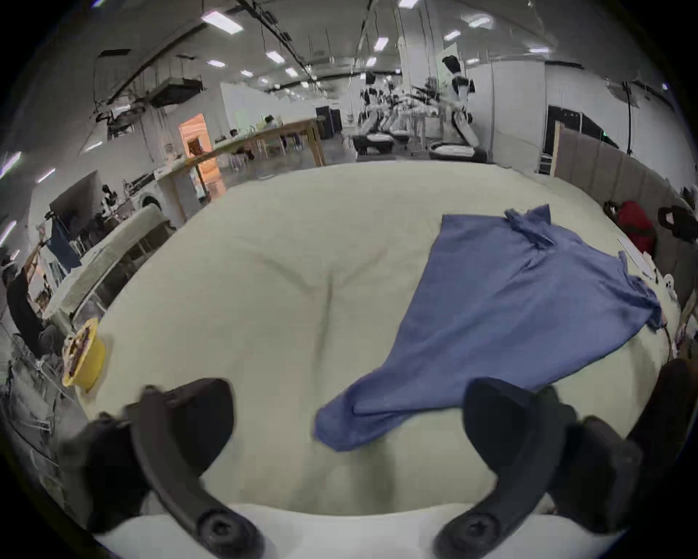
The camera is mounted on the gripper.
Depth reading at the shirt at (509,302)?
21.1 cm
Depth reading at the point at (348,289)?
27.2 cm
Depth reading at the point at (376,98)?
247.3 cm
Depth reading at the point at (181,242)?
53.6 cm
